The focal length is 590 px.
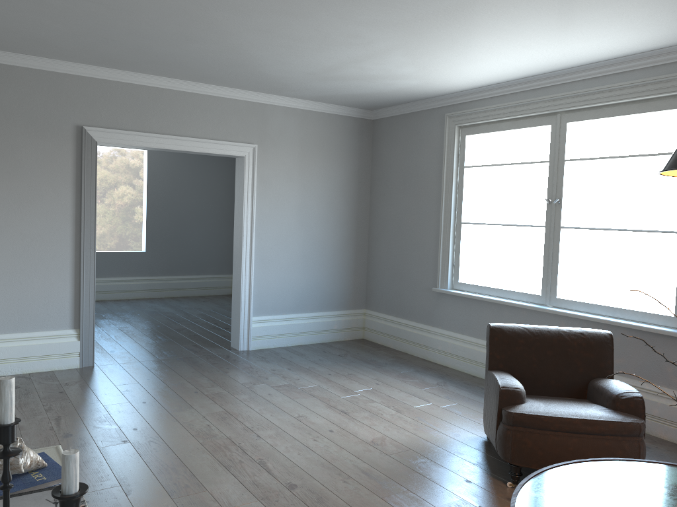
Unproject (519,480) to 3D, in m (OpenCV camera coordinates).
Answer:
(1.01, 1.29, 3.27)

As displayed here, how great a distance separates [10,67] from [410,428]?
14.4 ft

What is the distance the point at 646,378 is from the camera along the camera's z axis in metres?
4.27

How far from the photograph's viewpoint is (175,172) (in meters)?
9.83

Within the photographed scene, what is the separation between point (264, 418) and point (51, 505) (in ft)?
10.1

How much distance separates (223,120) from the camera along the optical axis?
19.7 ft

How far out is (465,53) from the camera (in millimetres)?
4393

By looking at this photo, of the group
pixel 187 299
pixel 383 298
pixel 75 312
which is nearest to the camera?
pixel 75 312

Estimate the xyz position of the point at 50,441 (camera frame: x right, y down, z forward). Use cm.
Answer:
(-180, 121, 367)

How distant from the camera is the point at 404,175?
6.56 metres

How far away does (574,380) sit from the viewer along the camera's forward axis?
3782 millimetres

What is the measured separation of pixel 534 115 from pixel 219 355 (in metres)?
3.82

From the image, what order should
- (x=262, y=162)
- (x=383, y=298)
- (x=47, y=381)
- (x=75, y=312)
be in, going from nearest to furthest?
1. (x=47, y=381)
2. (x=75, y=312)
3. (x=262, y=162)
4. (x=383, y=298)

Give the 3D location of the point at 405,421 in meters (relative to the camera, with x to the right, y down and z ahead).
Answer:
(0.49, 1.26, 4.28)

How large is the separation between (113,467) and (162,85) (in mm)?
3647

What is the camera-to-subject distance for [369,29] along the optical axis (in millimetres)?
3921

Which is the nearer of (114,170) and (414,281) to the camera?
(414,281)

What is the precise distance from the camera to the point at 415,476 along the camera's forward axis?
3.37 meters

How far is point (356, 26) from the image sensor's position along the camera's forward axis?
3863mm

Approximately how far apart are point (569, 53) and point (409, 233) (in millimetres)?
2684

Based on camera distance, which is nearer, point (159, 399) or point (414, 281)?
point (159, 399)

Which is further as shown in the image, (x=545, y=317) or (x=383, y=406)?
(x=545, y=317)

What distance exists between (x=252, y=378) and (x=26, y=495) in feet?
13.2
